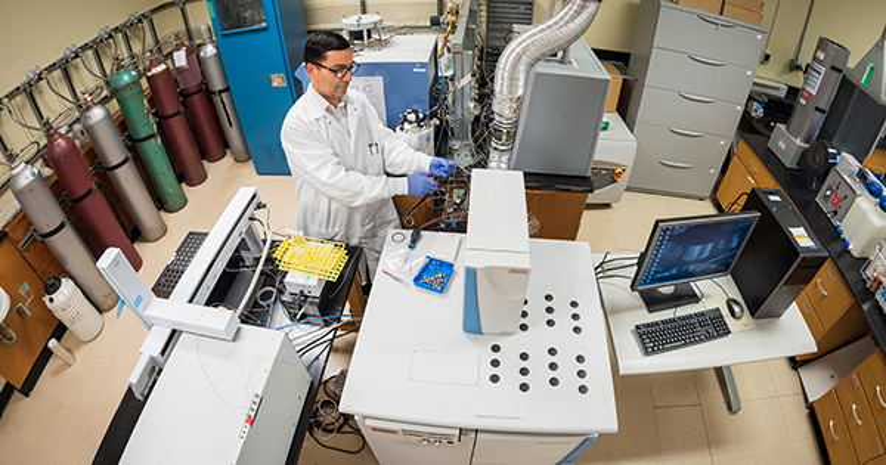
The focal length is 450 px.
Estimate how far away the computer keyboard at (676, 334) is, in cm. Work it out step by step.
Edges: (637, 342), (727, 322)
Real size ~ 32.7 cm
Size in the image = sqrt((727 - 637)**2 + (342 - 322)**2) = 92 px
Distance = focal length * real size / size in the image = 450 * 32.7 / 92 = 159.9 cm
